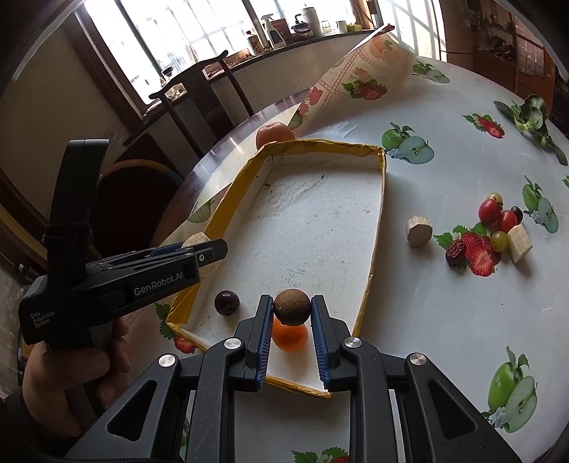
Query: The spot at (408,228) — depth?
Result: Roughly 0.21 m.
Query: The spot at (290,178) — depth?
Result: Roughly 0.32 m.
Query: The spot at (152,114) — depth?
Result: Roughly 0.83 m.
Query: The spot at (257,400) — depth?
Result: Roughly 0.18 m.
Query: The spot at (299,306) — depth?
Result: Roughly 0.12 m.
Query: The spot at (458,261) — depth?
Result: Roughly 0.18 m.
